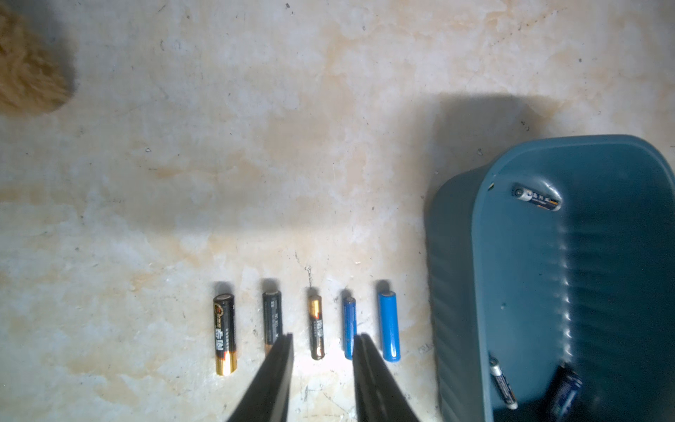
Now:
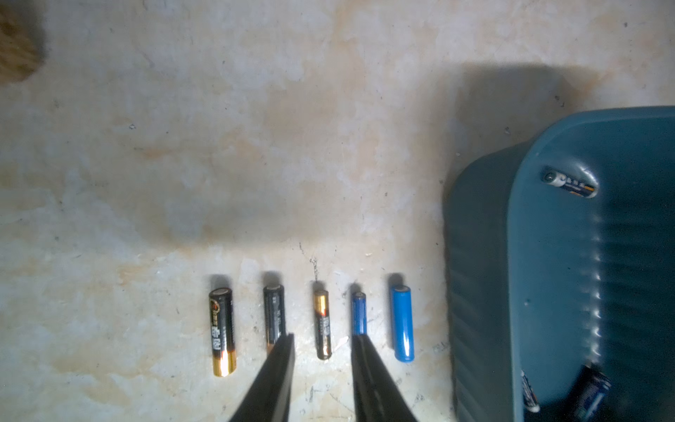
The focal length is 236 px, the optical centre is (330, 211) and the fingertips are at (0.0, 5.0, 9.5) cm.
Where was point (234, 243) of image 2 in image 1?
[236, 253]
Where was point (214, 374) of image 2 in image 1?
[217, 374]
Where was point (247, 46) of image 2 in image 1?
[250, 80]
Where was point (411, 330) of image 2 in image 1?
[398, 332]
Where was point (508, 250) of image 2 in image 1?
[474, 257]
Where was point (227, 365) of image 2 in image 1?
[229, 365]
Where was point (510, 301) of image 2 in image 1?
[477, 304]
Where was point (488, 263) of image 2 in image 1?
[460, 269]
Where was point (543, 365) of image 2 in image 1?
[520, 365]
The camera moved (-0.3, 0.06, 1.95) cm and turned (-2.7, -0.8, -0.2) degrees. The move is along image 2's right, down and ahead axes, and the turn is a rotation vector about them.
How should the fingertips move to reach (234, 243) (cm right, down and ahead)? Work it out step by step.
Same point in image 1: (236, 253)
Lens distortion: small
With the camera's turn undone = (236, 253) rotated by (2.7, 0.8, 0.2) degrees = (240, 241)
Disparity in x = 240 − 234 = 6 px, too small to triangulate
Estimated depth ≈ 15.6 cm
Right of the camera = (x − centre x) × depth ÷ focal length = (234 − 330) × 15.6 ÷ 236 = -6.3 cm
Down from the camera = (y − centre y) × depth ÷ focal length = (243 − 211) × 15.6 ÷ 236 = 2.1 cm
Offset = (right, down, depth) − fingertips = (-6.3, 2.1, 15.6) − (0.0, 5.0, 9.5) = (-6.3, -2.9, 6.1) cm
Would closing now pinch that exact spot? no
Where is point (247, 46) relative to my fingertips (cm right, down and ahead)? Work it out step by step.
Same point in image 1: (250, 80)
Lens distortion: small
With the camera's turn undone = (250, 80) rotated by (2.7, 0.8, 0.2) degrees = (252, 65)
Disparity in y = 65 − 46 = 19 px
Pixels from centre = 65 − 211 = -146 px
Depth = (focal length × move down − pixels from centre × move ahead) ÷ disparity = (236 × 0.06 − (-146) × 1.95) ÷ 19 = (14.16 − (-284.7)) ÷ 19 = 298.86 ÷ 19 = 15.7 cm
Right of the camera ≈ -5.5 cm
Down from the camera ≈ -10.3 cm
Offset = (right, down, depth) − fingertips = (-5.5, -10.3, 15.7) − (0.0, 5.0, 9.5) = (-5.5, -15.3, 6.2) cm
Would closing now pinch that exact spot? no
